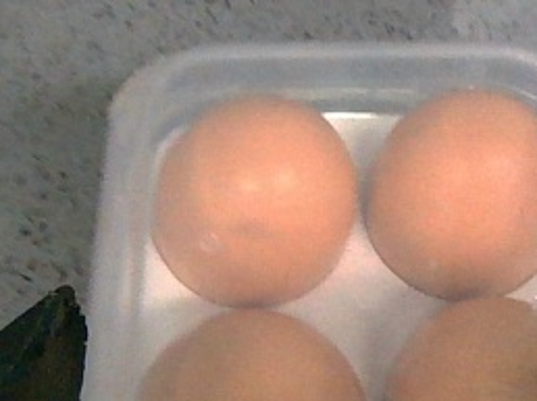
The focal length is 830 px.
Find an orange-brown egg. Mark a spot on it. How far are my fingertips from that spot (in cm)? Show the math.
Where the fingertips would meet: at (421, 320), depth ≈ 10.2 cm
Orange-brown egg: at (254, 185), depth ≈ 14.7 cm
Ahead = object depth - fingertip depth = 14.7 - 10.2 = 4.5 cm
Right of the fingertips ≈ -2.5 cm
Down from the fingertips ≈ -1.4 cm
Distance = sqrt(ahead^2 + right^2 + down^2) = sqrt(4.5^2 + (-2.5)^2 + (-1.4)^2) = 5.3 cm
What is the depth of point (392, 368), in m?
0.15
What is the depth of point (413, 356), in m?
0.15
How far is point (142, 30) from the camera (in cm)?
23.7
